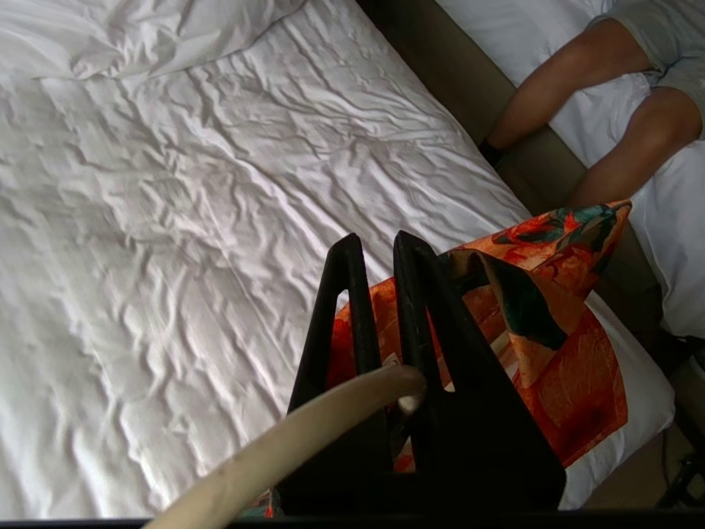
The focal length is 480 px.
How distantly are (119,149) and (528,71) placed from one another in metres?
1.222

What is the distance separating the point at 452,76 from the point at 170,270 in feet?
4.816

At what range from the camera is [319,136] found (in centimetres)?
91.6

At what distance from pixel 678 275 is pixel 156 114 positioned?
1.318 m

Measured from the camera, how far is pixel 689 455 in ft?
4.526

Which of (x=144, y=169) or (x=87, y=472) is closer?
(x=87, y=472)

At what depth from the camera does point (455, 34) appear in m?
1.705

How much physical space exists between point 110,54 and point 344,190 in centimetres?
48.3

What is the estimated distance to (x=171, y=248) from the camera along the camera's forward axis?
2.452 ft

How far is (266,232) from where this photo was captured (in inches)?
31.35

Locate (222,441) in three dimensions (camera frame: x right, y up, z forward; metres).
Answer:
(-0.177, -0.241, 0.636)

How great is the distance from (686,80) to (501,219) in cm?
71.5

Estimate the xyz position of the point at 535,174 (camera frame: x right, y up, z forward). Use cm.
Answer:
(62.5, 30.8, 166.4)

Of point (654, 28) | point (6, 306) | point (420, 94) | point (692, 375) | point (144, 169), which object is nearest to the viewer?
point (6, 306)

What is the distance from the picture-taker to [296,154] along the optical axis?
0.884m

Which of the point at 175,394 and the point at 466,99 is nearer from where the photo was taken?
the point at 175,394

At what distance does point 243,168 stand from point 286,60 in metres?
0.300

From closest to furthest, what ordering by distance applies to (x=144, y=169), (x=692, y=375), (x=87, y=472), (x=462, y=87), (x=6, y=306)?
1. (x=87, y=472)
2. (x=6, y=306)
3. (x=144, y=169)
4. (x=692, y=375)
5. (x=462, y=87)

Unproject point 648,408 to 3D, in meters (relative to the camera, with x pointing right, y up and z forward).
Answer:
(0.502, -0.244, 0.819)

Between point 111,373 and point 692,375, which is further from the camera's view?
point 692,375

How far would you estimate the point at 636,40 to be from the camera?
125.7 centimetres

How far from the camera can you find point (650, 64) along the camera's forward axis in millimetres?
1290

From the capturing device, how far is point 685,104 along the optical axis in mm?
1169
